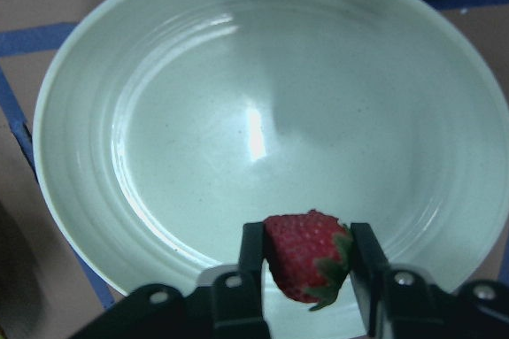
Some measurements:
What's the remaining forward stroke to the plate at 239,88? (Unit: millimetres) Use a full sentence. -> The forward distance from the fingertips along the gripper's pointing direction to the plate at 239,88 is 21 mm.
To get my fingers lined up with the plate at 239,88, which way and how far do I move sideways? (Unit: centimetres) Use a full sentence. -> Lining my fingers up with the plate at 239,88 takes a sideways move of 2.8 cm to the left.
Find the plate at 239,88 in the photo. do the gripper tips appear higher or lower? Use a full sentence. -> In the photo, the gripper tips appear lower than the plate at 239,88.
